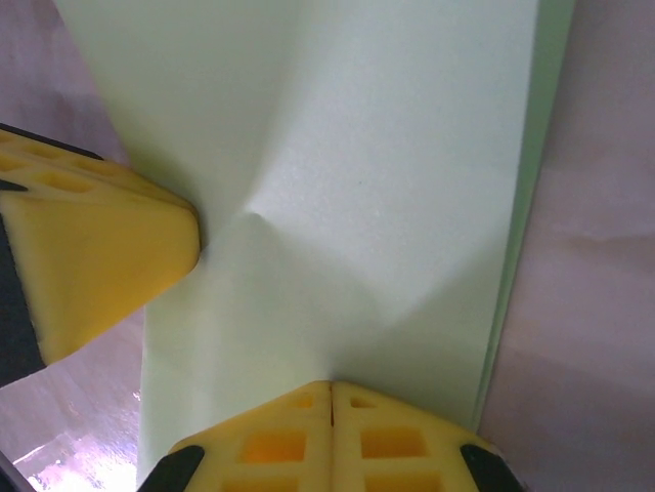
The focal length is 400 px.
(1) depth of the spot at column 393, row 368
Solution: 8.3cm
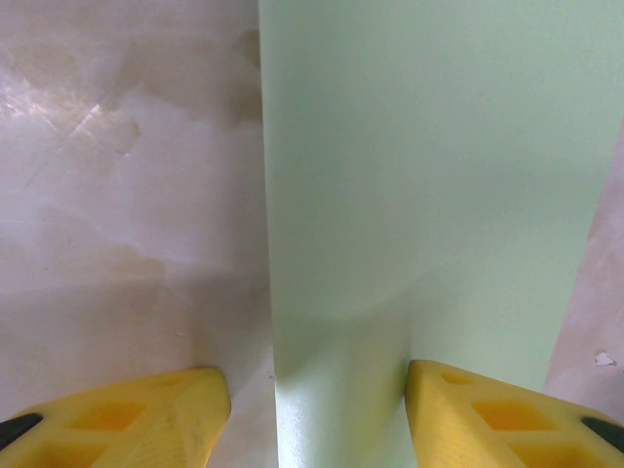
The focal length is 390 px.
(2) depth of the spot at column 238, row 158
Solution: 7.2cm
